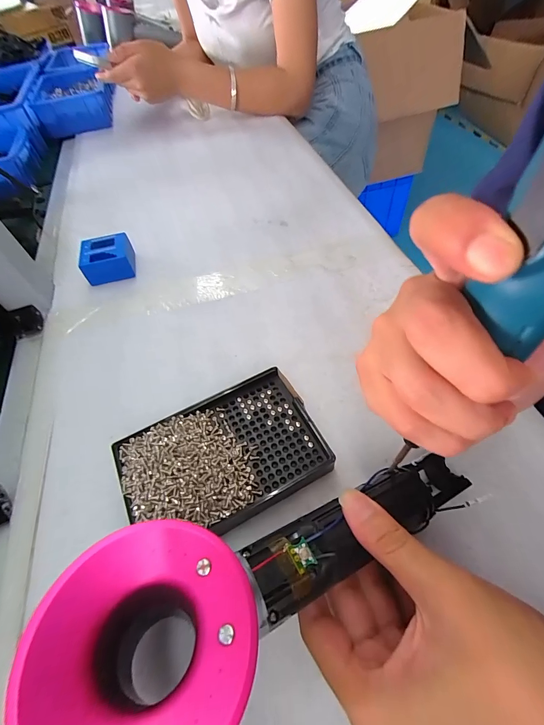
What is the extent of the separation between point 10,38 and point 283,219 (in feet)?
2.680

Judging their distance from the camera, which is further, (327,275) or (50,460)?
(327,275)

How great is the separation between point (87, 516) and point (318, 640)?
176 mm

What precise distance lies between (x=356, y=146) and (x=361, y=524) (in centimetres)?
76.6

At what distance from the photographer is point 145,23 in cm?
83.7

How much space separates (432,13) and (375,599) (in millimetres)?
1322

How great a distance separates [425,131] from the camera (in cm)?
105.0

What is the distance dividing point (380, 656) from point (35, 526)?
0.761 feet

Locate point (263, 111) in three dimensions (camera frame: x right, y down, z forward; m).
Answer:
(-0.016, -0.480, 0.616)

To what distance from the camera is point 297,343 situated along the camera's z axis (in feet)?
1.012

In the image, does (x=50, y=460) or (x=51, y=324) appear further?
(x=51, y=324)

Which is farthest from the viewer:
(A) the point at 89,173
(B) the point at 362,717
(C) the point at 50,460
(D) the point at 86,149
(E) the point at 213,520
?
(D) the point at 86,149

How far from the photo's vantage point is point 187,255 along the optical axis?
0.386 metres

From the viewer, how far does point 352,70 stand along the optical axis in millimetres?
671

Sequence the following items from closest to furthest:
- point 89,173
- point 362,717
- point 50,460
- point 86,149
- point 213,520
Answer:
point 362,717
point 213,520
point 50,460
point 89,173
point 86,149

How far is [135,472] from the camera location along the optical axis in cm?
21.9

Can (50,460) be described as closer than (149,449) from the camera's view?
No

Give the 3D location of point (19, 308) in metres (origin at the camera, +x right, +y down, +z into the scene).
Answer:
(-0.268, -0.057, 0.341)

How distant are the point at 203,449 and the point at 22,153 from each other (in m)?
0.619

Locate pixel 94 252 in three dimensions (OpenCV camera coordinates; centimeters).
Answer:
(-19.8, -12.3, 35.8)

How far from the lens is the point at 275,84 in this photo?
589 mm

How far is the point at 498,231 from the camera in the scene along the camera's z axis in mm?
91

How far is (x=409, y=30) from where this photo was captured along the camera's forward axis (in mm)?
856
